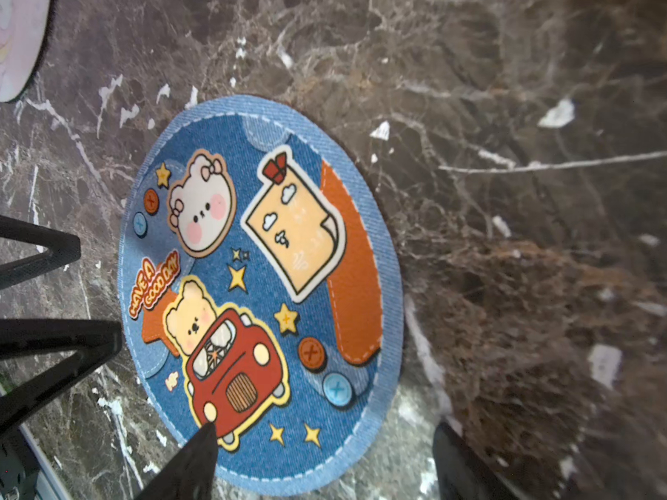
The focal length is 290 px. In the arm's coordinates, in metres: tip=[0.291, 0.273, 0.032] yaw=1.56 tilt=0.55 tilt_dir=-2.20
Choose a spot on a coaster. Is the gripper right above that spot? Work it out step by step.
Coaster: pixel (261, 282)
Going straight down, the gripper lands at: (360, 373)
Error right in the image ≈ -0.049 m
Error up in the image ≈ 0.028 m
Image right, in the arm's axes = (cos(yaw), sin(yaw)) = (cos(1.56), sin(1.56)) = (0.011, 1.000)
Image up, in the arm's axes = (-sin(yaw), cos(yaw)) = (-1.000, 0.011)
Move = error right × image right + error up × image up = -0.049 × (0.011, 1.000) + 0.028 × (-1.000, 0.011) = (-0.029, -0.049) m
Target = tip + move = (0.291, 0.273) + (-0.029, -0.049) = (0.262, 0.224) m
Distance to move = √((-0.029)² + (-0.049)²) = 0.057 m
Lined up (within 0.02 m)? 0.057 ≥ 0.02, so no
